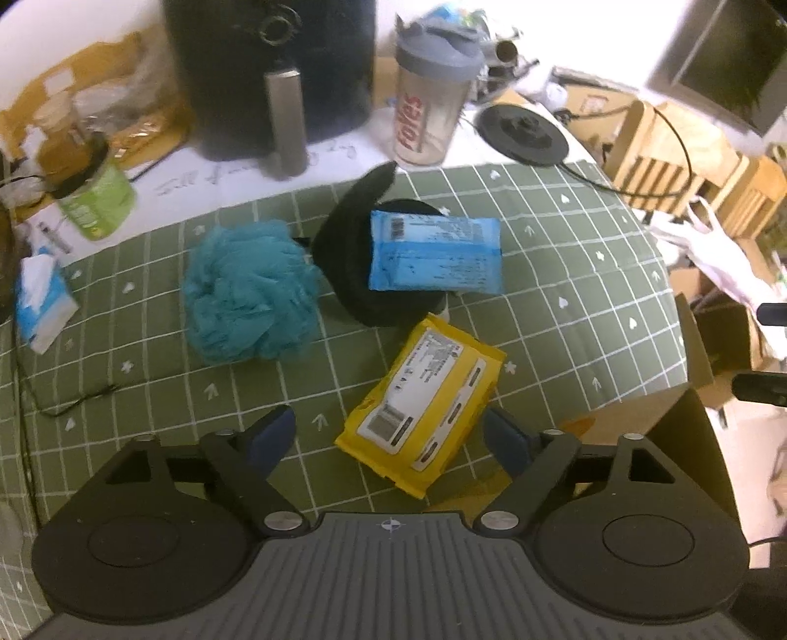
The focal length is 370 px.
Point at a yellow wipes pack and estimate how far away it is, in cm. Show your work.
Location: (423, 404)
Endpoints: (385, 376), (469, 432)
Size in pixels = √((469 - 385)² + (432 - 376)²) = 101 px
Physical size ≈ 8.5 cm
Depth = focal length · physical size / size in pixels = 370 · 8.5 / 101 = 31.1 cm
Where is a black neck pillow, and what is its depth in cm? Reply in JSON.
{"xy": [347, 246], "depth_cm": 27.9}
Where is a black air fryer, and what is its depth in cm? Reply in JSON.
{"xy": [276, 64], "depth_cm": 28.3}
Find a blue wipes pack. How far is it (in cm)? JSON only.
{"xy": [436, 251], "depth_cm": 33.4}
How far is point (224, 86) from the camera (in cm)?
30.1
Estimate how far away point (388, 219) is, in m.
0.339
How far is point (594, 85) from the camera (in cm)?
73.8
